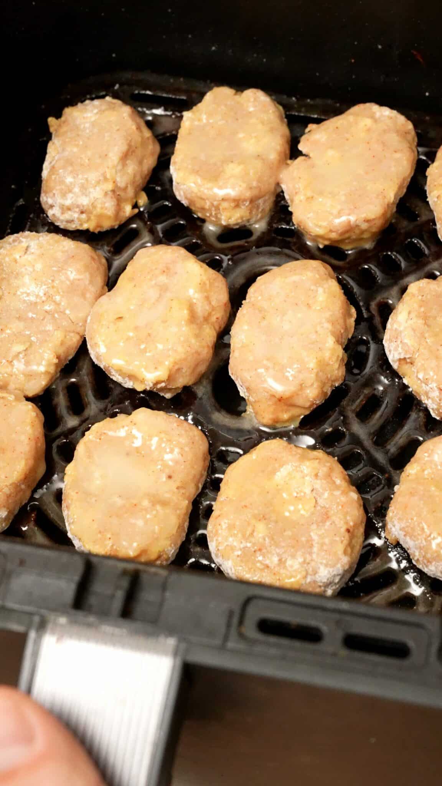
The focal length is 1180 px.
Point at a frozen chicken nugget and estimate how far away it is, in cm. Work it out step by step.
Location: (290, 341)
Endpoints: (268, 424), (312, 259)
Size in the image = √((312 − 268)² + (424 − 259)²) = 171 px
Real size ≈ 5.4 cm
Distance = focal length × real size ÷ size in the image = 1180 × 5.4 ÷ 171 = 37.3 cm
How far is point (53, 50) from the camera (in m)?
0.440
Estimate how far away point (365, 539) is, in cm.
35.7
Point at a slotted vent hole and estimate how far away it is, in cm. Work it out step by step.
Location: (376, 646)
Endpoints: (342, 640), (411, 652)
Size in the image = √((411 − 342)² + (652 − 640)²) = 70 px
Real size ≈ 1.6 cm
Distance = focal length × real size ÷ size in the image = 1180 × 1.6 ÷ 70 = 27.0 cm
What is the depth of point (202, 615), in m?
0.276
